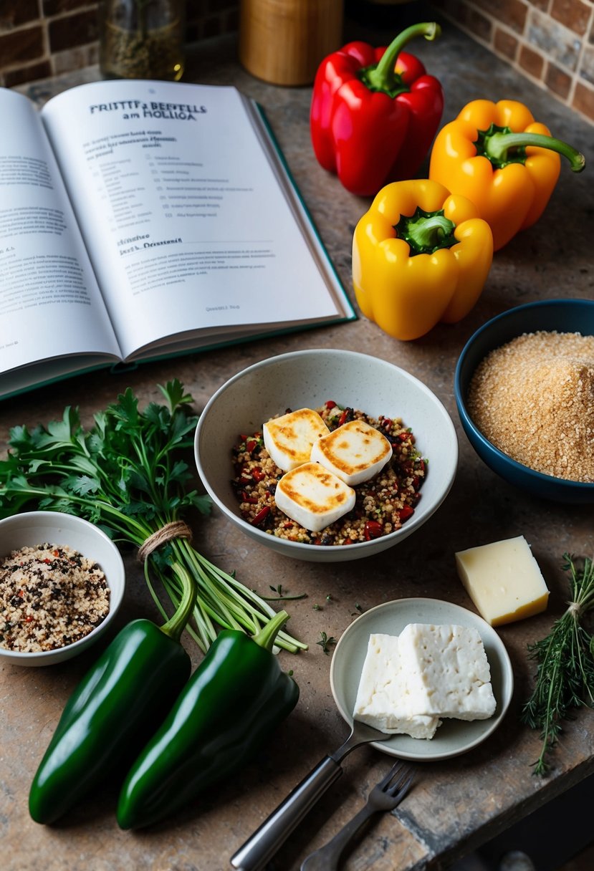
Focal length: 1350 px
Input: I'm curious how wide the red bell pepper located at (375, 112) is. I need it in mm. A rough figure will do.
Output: Roughly 94 millimetres.
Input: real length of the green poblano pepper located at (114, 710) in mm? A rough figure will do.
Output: I'd say 151 millimetres.
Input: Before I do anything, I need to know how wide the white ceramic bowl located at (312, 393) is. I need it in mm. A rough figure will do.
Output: It measures about 165 millimetres.
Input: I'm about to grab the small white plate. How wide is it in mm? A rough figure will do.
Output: Approximately 101 millimetres.
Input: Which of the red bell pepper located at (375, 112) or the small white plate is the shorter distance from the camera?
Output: Going with the small white plate.
